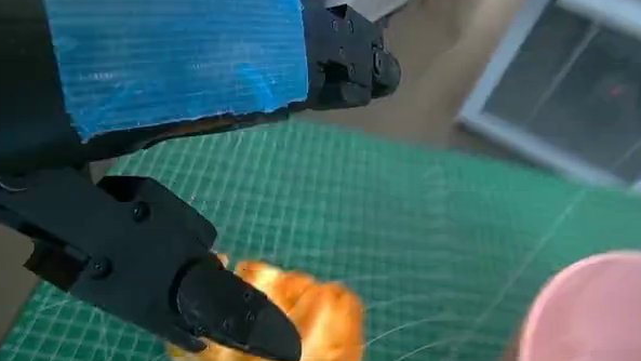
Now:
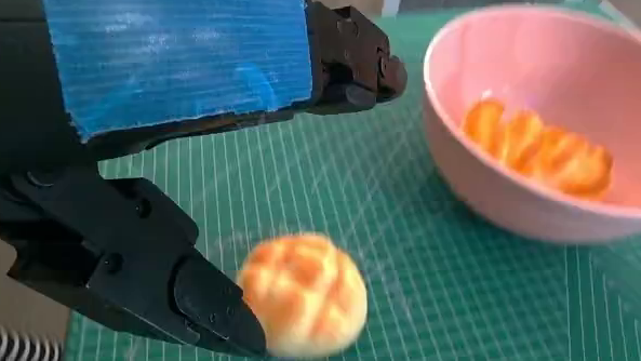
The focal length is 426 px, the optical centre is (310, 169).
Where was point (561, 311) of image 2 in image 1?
out of view
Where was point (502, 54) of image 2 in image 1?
[630, 292]
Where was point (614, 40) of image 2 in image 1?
out of view
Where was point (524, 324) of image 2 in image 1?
out of view
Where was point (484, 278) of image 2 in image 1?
out of view
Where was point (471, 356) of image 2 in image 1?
out of view
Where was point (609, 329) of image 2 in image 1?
out of view
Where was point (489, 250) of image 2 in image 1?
out of view
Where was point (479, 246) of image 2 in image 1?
out of view
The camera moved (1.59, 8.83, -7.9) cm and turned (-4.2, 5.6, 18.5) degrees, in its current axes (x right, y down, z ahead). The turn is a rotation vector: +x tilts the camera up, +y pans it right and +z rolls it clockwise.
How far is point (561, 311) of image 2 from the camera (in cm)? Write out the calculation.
Same point in image 1: out of view, so can't triangulate
Depth ~ 27.5 cm
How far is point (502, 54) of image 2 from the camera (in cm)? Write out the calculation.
Same point in image 1: (630, 292)
Lens distortion: small
With the camera's turn undone = (630, 292) rotated by (4.2, -5.6, -18.5) degrees = (583, 160)
Shift in y = 160 - 54 = 106 px
Pixels from centre = 160 - 169 = -9 px
Depth = (focal length * move down - pixels from centre * move ahead) / shift = (426 * 8.83 - (-9) * (-7.9)) / 106 = (3761.58 - 71.1) / 106 = 3690.48 / 106 = 34.8 cm
